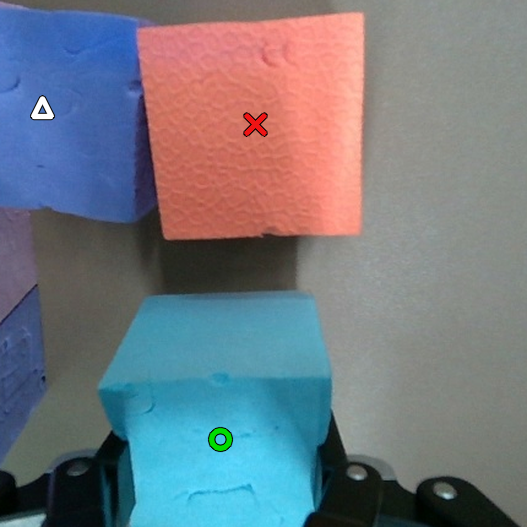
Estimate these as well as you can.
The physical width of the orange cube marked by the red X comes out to 0.06 meters.
